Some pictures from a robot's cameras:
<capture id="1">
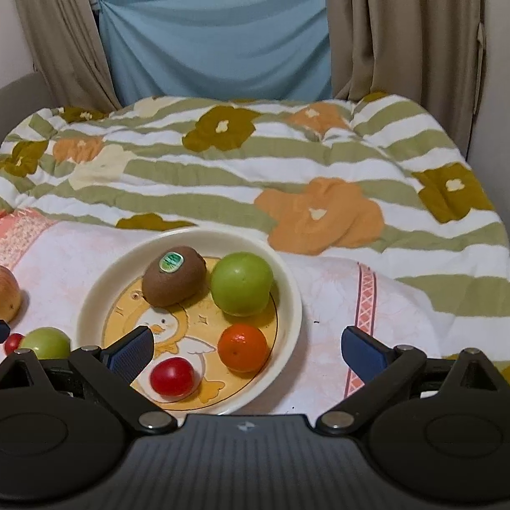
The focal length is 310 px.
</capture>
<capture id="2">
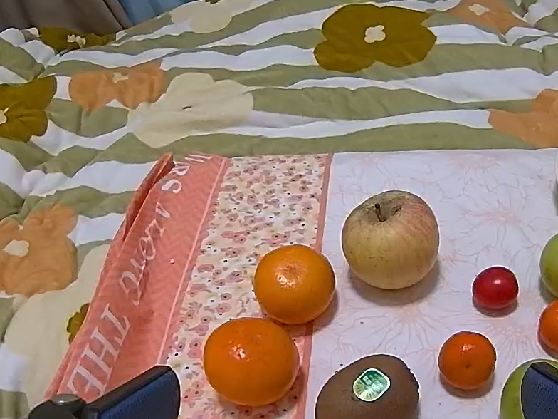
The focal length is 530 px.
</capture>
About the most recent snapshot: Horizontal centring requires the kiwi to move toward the left.
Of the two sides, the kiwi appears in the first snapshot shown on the left.
